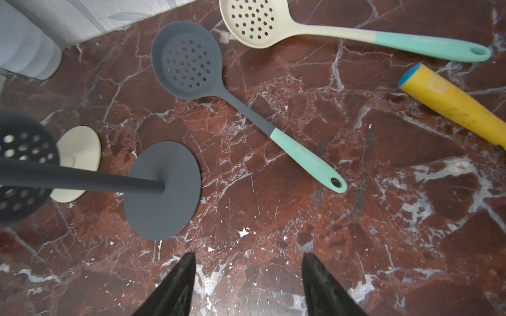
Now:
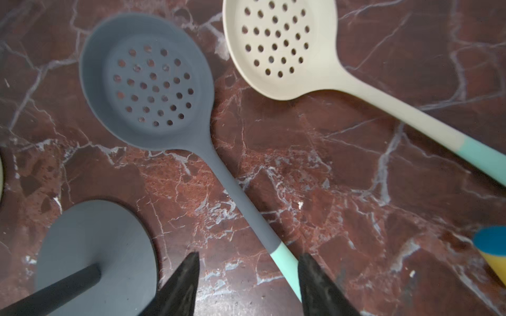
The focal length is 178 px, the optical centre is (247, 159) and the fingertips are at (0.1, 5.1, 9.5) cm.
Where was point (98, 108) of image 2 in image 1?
[159, 77]
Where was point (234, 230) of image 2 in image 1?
[246, 135]
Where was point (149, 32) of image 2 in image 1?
[183, 32]
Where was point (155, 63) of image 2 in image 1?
[187, 48]
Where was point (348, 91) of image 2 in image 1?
[303, 33]
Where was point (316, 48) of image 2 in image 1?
[279, 19]
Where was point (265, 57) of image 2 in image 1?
[248, 28]
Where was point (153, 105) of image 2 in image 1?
[188, 74]
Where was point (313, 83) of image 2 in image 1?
[281, 36]
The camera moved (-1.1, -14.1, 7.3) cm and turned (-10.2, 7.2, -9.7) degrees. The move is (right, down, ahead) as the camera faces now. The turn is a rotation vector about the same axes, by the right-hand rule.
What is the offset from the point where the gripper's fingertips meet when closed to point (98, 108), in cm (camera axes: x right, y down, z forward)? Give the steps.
In image 1: (159, 77)
Lens distortion: small, but non-square pixels can throw off triangulation
Depth by eye ≈ 14.9 cm
Right of the camera ≈ -12.4 cm
Down from the camera ≈ -3.9 cm
Offset = (right, down, depth) - fingertips = (-12.4, -3.9, 14.9) - (0.1, 5.1, 9.5) = (-12.5, -9.0, 5.4) cm
Between the fingers? no
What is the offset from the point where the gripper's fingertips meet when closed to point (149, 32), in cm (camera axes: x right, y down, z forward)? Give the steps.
In image 1: (183, 32)
Lens distortion: small, but non-square pixels can throw off triangulation
Depth by eye ≈ 14.1 cm
Right of the camera ≈ -7.8 cm
Down from the camera ≈ -9.4 cm
Offset = (right, down, depth) - fingertips = (-7.8, -9.4, 14.1) - (0.1, 5.1, 9.5) = (-7.9, -14.5, 4.6) cm
Between the fingers? no
